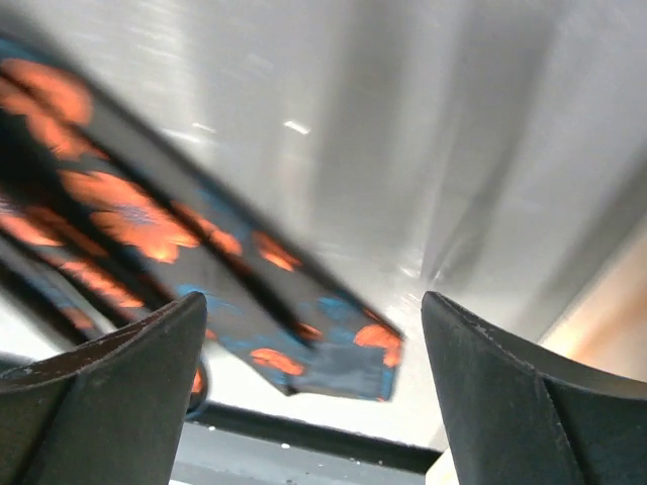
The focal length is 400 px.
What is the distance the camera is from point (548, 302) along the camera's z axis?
0.491 feet

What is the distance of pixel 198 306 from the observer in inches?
5.45

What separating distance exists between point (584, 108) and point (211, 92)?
103mm

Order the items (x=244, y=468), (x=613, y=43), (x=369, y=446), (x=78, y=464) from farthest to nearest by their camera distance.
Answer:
(x=244, y=468) > (x=369, y=446) > (x=613, y=43) > (x=78, y=464)

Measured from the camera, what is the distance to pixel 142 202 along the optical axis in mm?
138

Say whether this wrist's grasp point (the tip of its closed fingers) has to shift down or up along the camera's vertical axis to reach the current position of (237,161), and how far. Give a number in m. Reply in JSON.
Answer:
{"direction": "up", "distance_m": 0.048}

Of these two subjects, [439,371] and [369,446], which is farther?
[369,446]

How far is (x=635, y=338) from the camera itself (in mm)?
116

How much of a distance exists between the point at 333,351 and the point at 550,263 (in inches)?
3.85

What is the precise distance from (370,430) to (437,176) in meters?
0.182

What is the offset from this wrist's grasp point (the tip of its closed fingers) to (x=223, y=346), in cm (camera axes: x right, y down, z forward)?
(-4.4, 2.8, 4.2)

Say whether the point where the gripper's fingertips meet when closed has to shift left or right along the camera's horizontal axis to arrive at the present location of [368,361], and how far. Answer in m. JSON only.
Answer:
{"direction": "right", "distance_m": 0.025}

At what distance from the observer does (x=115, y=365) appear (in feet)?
0.269

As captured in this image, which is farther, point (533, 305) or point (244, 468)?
point (244, 468)

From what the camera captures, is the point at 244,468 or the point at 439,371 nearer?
the point at 439,371

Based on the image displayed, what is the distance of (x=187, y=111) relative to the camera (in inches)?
4.78

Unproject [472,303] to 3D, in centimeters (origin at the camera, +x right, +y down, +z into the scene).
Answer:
(5.9, 2.3, 15.6)

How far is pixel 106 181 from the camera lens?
135mm

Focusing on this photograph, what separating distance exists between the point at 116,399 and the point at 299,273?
8.2cm

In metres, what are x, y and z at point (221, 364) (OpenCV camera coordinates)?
(-0.056, 0.065, 0.218)

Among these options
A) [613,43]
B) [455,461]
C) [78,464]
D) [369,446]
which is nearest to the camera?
[78,464]

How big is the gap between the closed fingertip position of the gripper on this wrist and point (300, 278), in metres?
0.011

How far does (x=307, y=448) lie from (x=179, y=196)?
0.213 m

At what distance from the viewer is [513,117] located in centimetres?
10.7

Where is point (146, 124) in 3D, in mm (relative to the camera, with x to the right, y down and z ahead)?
(-57, -39, 126)

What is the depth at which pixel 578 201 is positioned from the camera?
0.394 ft

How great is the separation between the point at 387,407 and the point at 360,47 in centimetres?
18.7
